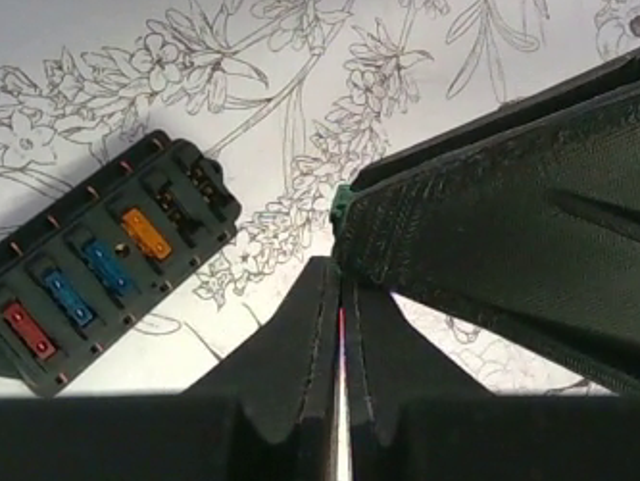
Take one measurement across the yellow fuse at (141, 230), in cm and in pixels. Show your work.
Actual size ≈ 2.0 cm
Edge pixels: (125, 212), (164, 257)
Size in pixels = sqrt((164 - 125)^2 + (257 - 212)^2) = 60 px
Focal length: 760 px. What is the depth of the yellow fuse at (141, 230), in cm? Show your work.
Depth = focal length * actual size / size in pixels = 760 * 2.0 / 60 = 25.3 cm
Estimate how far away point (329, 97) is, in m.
0.344
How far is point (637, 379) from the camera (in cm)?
11.9
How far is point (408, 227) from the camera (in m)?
0.122
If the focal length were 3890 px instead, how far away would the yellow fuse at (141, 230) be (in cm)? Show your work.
Depth = focal length * actual size / size in pixels = 3890 * 2.0 / 60 = 129.7 cm
